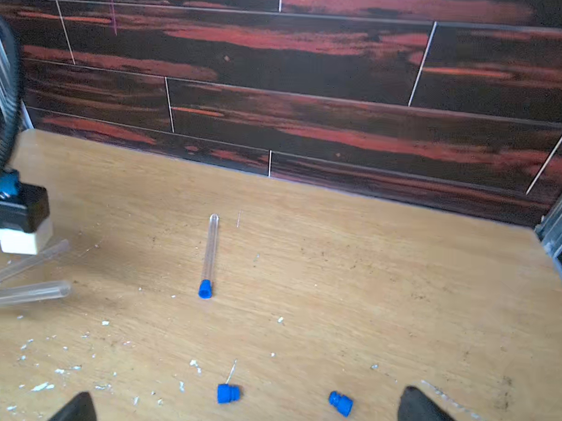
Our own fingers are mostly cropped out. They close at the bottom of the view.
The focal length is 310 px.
Input: Along the approach direction, how far must the gripper still advance to reach the loose stopper at pixel (229, 393)?
A: 3 cm B: 2 cm C: 7 cm D: 13 cm
Output: D: 13 cm
Input: What direction, left or right, puts the gripper in line with the loose stopper at pixel (229, 393)?
A: right B: left
Output: B: left
